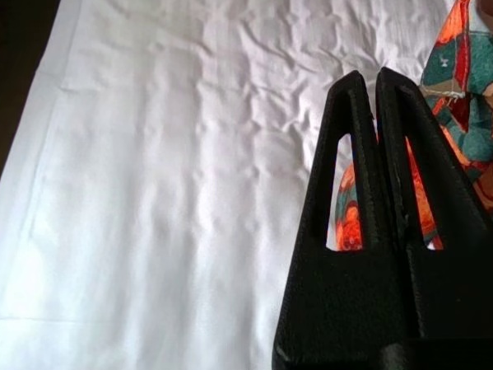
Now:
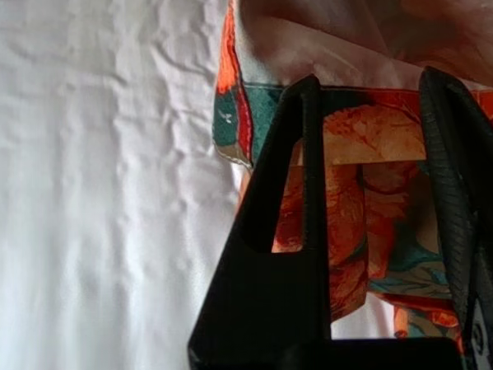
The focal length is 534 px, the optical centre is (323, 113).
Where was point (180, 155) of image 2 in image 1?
[256, 127]
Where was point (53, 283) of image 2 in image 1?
[128, 220]
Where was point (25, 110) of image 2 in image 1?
[115, 59]
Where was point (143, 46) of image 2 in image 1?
[231, 22]
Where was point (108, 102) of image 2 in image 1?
[193, 66]
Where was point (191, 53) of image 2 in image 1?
[275, 36]
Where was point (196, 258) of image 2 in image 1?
[263, 221]
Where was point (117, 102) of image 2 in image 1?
[201, 68]
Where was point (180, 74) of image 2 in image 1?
[263, 54]
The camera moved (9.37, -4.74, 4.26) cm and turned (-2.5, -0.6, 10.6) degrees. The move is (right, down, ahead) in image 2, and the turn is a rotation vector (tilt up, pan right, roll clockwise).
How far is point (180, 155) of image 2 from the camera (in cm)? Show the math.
Match in image 1: (256, 127)
Lens distortion: small
Without the rotation = (256, 127) rotated by (2.5, 0.6, -10.6) degrees = (263, 115)
Parallax in x = 263 - 180 = 83 px
Pixels from centre = 263 - 323 = -60 px
Depth = (focal length × move right - pixels from centre × move ahead) / parallax = (534 × 9.37 - (-60) × 4.26) / 83 = (5003.58 - (-255.6)) / 83 = 5259.18 / 83 = 63.4 cm
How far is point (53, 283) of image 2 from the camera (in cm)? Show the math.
Match in image 1: (128, 220)
Lens distortion: small
Without the rotation = (128, 220) rotated by (2.5, 0.6, -10.6) degrees = (157, 229)
Parallax in x = 157 - 53 = 104 px
Pixels from centre = 157 - 323 = -166 px
Depth = (focal length × move right - pixels from centre × move ahead) / parallax = (534 × 9.37 - (-166) × 4.26) / 104 = (5003.58 - (-707.16)) / 104 = 5710.74 / 104 = 54.9 cm
